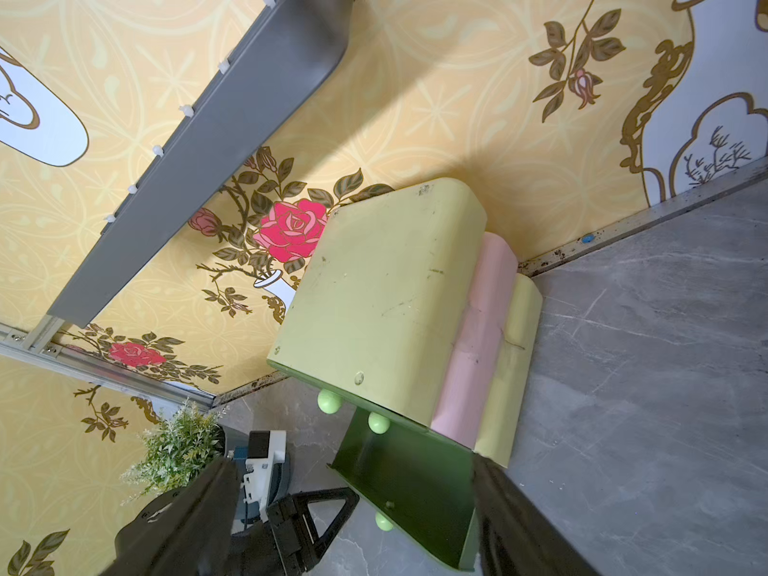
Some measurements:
how far the round light green knob @ column 330, row 401 from gripper fingers
A) 213 mm B) 441 mm C) 913 mm

A) 213 mm

